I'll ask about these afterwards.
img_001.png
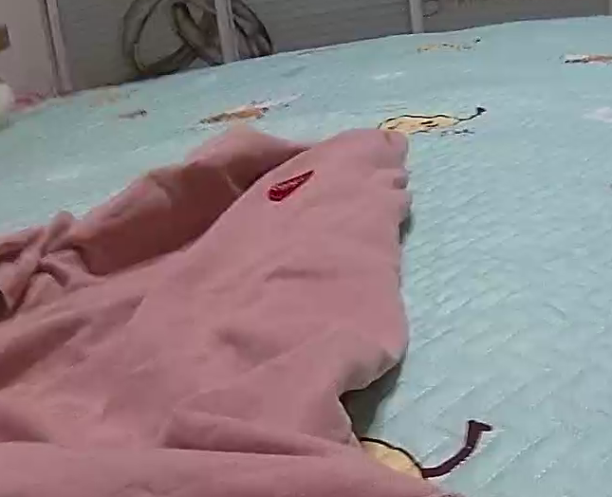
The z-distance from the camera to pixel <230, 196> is 0.53 meters.
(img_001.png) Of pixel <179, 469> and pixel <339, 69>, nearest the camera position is pixel <179, 469>.
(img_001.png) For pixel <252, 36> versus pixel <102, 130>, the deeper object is pixel <252, 36>.
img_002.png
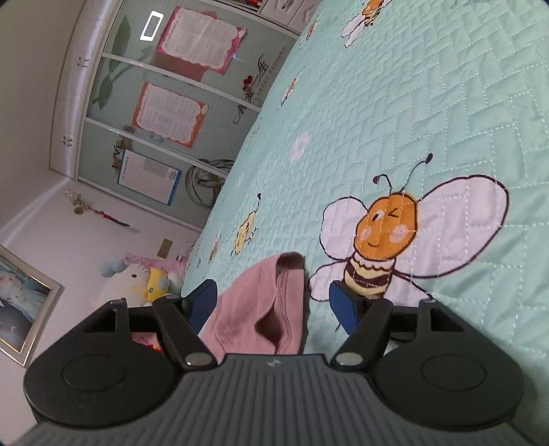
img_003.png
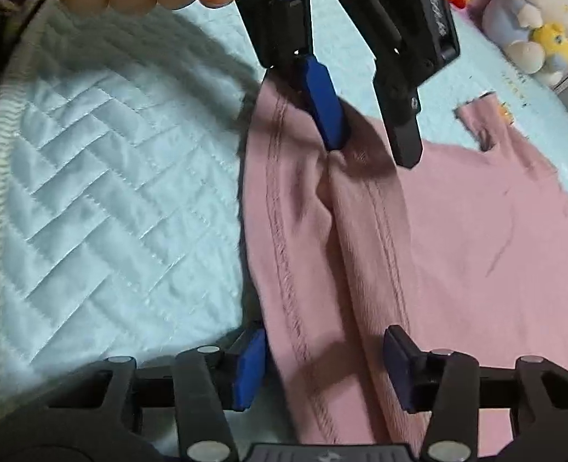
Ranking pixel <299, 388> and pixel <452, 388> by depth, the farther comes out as pixel <299, 388>.
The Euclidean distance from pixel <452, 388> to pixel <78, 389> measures 0.08 meters.
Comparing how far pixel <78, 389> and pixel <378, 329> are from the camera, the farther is pixel <378, 329>.
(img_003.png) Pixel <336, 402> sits 0.14 meters from the camera.
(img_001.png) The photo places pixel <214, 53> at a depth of 2.60 meters.
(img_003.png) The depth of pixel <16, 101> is 0.15 meters.
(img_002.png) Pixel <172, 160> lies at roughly 2.20 meters from the camera.
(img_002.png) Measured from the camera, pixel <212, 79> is 1.79 meters away.
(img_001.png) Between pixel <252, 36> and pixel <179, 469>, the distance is 2.53 meters.
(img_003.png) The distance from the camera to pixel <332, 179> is 0.21 meters.
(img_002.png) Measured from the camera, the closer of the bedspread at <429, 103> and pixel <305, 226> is the bedspread at <429, 103>.
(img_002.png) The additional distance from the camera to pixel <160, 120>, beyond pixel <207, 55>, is 0.32 meters.
